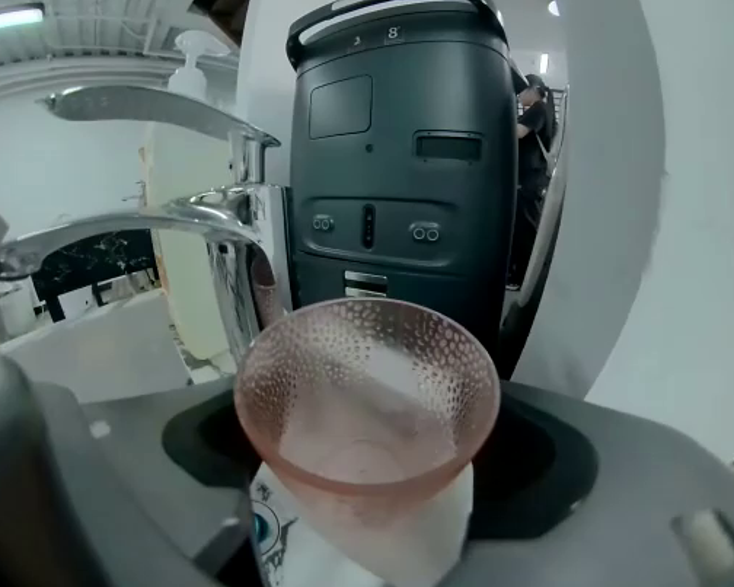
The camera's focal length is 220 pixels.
Query: Compare the depth of the pink dimpled cup at (x=369, y=386) and pixel (x=370, y=235). Which is farther?
Result: Pixel (x=370, y=235)
Query: From the camera's point of view, is pixel (x=252, y=105) or pixel (x=259, y=190) farther away?
Result: Pixel (x=252, y=105)
Query: The pink dimpled cup at (x=369, y=386) to pixel (x=278, y=331), how far?
Result: 2.0 in
Query: i need the depth for pixel (x=354, y=370)
Result: 4.2 in
